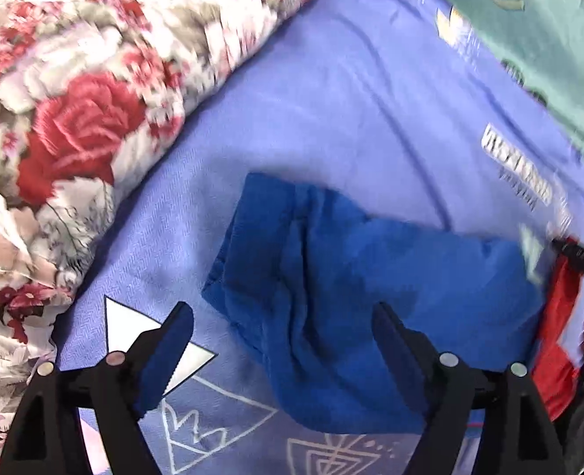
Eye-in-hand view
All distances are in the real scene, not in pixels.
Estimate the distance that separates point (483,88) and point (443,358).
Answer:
about 38.9 cm
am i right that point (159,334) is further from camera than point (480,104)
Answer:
no
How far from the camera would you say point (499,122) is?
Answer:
about 26.8 cm
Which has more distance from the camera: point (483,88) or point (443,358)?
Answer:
point (483,88)
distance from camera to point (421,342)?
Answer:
about 8.3 cm
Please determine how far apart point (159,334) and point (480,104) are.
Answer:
about 41.2 cm
